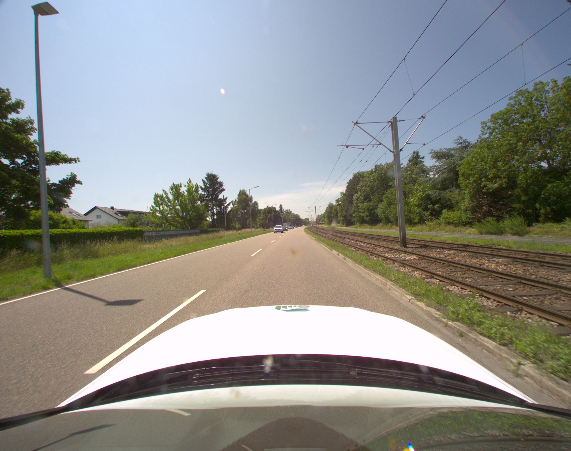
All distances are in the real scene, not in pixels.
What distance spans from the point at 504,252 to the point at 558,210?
46.0 feet

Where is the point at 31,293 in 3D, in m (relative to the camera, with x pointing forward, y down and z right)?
(5.41, 1.74, -6.54)

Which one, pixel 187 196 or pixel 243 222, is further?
pixel 243 222

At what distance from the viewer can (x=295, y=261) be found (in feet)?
28.8

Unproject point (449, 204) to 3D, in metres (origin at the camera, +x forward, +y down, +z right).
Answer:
(26.03, -2.43, 19.49)

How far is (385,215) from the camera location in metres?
38.3

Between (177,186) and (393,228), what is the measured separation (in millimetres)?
39411

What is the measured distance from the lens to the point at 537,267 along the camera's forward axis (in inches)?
225

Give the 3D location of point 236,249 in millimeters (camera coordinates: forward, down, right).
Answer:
(14401, 1687, -3539)

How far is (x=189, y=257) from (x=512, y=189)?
24688 millimetres

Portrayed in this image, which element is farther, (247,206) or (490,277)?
(247,206)

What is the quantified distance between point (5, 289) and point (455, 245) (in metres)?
17.2

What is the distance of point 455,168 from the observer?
24.2 m

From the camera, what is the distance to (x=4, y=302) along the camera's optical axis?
478 centimetres

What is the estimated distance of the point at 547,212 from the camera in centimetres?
1520

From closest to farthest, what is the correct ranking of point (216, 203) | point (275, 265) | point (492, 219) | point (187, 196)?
point (275, 265)
point (492, 219)
point (187, 196)
point (216, 203)

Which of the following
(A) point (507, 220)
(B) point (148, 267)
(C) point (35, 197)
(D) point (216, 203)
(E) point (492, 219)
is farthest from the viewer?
(D) point (216, 203)

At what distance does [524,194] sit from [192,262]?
23.7 metres

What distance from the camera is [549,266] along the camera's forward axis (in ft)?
19.3

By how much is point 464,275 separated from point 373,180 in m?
43.0

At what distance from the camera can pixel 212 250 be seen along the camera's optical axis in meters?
14.4

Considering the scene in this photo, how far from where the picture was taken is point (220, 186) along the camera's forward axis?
199 feet

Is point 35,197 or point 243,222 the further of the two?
point 243,222
